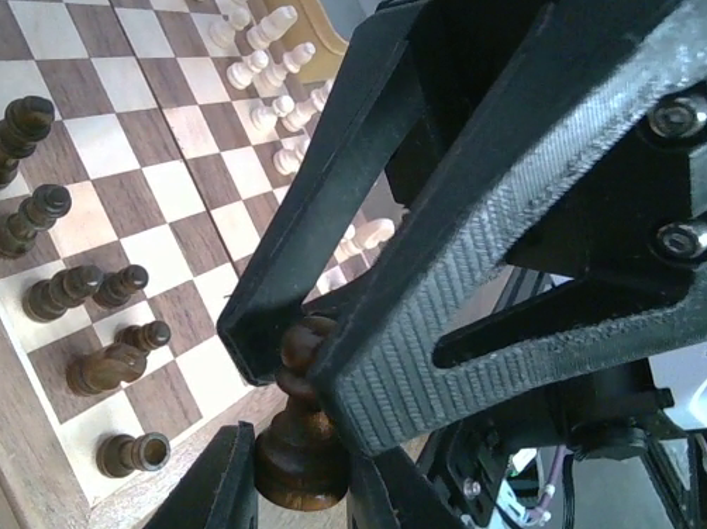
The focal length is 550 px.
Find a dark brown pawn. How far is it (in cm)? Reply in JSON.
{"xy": [28, 120], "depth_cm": 18.8}
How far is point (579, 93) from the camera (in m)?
0.068
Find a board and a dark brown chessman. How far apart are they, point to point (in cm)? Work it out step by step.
Board: at (78, 17), depth ≈ 28.0 cm
Dark brown chessman: at (300, 453), depth ≈ 8.3 cm
Gap in the image plane ≈ 18.9 cm
Depth gap = 28.0 − 8.3 = 19.7 cm
Distance = √(gap in the image plane² + depth gap²) = √(18.9² + 19.7²) = 27.3 cm
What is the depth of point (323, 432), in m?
0.084
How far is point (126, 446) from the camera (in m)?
0.212
